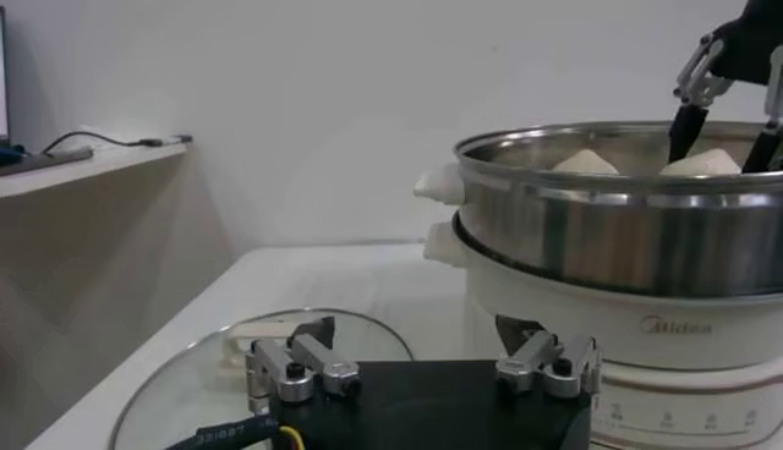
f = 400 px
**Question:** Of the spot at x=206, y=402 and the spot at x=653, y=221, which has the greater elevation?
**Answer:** The spot at x=653, y=221.

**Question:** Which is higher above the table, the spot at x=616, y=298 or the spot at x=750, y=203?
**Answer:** The spot at x=750, y=203.

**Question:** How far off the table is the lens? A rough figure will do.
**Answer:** Approx. 28 cm.

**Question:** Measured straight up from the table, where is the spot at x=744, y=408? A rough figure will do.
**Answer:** Approx. 7 cm.

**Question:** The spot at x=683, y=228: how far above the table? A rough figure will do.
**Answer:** Approx. 20 cm.

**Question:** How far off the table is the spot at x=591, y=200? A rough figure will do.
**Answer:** Approx. 21 cm.

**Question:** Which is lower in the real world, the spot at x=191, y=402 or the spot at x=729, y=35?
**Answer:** The spot at x=191, y=402.

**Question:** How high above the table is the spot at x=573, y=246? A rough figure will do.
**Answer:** Approx. 18 cm.

